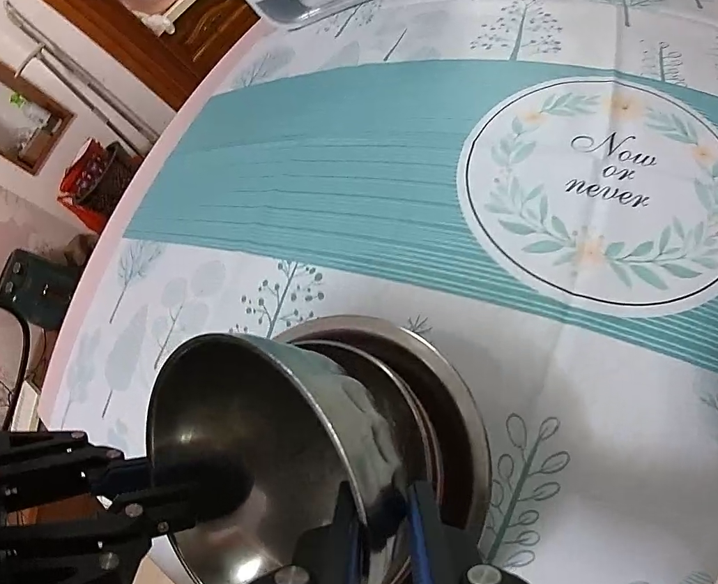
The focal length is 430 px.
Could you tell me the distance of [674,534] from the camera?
13.3cm

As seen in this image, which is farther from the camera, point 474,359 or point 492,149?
point 492,149

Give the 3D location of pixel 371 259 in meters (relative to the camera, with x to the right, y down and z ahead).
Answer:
(0.008, -0.021, 0.278)

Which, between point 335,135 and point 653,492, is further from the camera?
point 335,135

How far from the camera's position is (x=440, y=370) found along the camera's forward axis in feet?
0.56

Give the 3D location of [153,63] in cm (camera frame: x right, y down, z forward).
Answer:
(-63.4, -75.3, 109.3)

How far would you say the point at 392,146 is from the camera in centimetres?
31.9

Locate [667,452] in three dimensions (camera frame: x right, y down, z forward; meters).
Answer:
(0.147, 0.068, 0.153)

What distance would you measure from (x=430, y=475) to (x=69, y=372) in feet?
1.52

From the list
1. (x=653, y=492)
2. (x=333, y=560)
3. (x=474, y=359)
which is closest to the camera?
(x=333, y=560)

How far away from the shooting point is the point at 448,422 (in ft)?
0.52

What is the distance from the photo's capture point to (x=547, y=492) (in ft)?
0.56

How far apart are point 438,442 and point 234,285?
0.23 metres

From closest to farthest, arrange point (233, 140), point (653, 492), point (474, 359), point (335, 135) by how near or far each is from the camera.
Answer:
1. point (653, 492)
2. point (474, 359)
3. point (335, 135)
4. point (233, 140)

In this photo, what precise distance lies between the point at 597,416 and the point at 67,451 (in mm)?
253

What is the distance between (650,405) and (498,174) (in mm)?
170

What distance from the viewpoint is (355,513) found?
9.9 cm

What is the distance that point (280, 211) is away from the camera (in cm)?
34.2

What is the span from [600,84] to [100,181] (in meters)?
1.40

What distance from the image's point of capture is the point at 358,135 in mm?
343

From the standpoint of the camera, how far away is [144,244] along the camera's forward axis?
0.43 metres

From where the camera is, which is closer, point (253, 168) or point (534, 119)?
point (534, 119)

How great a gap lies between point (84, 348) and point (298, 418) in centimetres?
39.4
